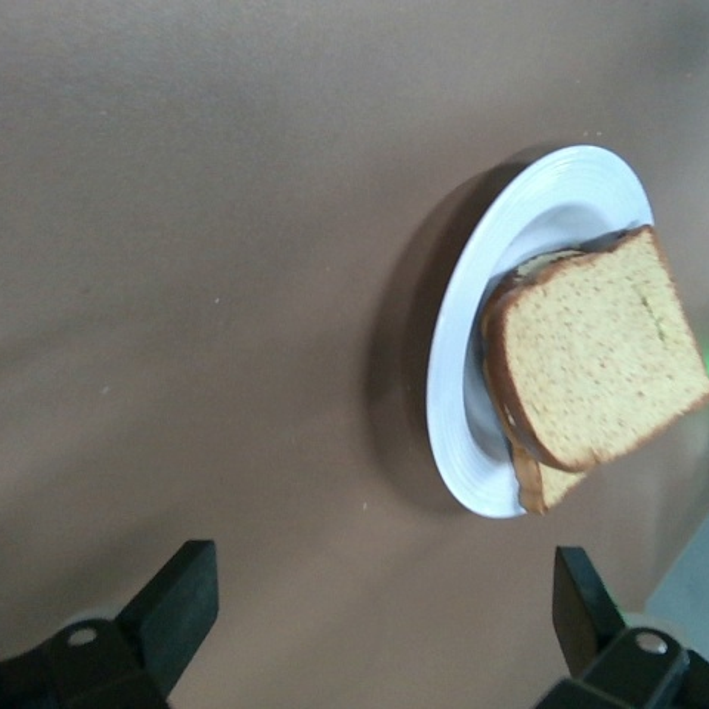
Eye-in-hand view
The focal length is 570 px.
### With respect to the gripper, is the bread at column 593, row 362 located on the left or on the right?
right

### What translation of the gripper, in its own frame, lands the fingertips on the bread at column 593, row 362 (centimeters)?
right by 10, up by 5 and forward by 16

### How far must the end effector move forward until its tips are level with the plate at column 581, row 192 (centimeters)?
16

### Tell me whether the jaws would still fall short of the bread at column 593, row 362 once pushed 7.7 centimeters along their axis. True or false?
true

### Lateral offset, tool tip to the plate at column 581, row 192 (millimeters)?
right by 97

